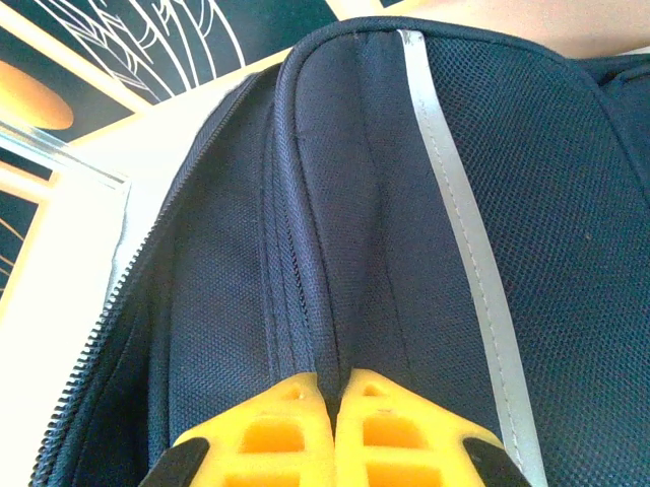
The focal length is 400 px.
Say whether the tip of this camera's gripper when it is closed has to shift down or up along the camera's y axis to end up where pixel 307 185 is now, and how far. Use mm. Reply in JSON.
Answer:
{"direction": "up", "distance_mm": 51}

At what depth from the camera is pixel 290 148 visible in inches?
4.27

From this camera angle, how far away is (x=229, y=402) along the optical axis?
114 mm

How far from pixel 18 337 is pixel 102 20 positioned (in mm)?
506

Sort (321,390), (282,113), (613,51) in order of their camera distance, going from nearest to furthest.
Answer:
(321,390) < (282,113) < (613,51)

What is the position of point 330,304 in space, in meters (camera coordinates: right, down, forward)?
(0.001, 0.013, 0.095)

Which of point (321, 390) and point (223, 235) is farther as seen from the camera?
point (223, 235)

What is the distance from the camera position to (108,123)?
23.85 inches

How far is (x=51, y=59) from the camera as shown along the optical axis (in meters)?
0.485

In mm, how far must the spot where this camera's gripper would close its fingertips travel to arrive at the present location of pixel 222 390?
39

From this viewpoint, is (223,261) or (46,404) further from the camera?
(46,404)

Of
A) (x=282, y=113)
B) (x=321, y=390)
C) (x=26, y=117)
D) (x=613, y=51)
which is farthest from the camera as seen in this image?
(x=26, y=117)

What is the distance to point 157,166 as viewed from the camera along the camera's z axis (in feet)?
2.350

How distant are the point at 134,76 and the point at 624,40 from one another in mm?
514

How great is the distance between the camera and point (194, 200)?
0.133 meters

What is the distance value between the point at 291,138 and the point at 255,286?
0.046 metres

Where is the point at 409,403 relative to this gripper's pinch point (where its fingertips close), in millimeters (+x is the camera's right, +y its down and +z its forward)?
(14, -6, -19)

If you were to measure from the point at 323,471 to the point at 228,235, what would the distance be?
3.49 inches

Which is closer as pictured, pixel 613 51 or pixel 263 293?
pixel 263 293

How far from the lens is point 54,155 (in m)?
0.678

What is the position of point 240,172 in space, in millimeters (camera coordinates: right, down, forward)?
(-29, -25, 136)

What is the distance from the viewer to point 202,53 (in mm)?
438

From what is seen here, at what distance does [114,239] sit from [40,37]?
353mm

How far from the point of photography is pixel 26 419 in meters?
0.625

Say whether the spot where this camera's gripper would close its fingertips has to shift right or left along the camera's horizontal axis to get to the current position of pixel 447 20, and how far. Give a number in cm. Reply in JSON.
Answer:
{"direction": "right", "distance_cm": 10.5}

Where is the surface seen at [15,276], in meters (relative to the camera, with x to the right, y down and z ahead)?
(-0.498, 0.046, 0.640)

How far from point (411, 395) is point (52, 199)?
797 mm
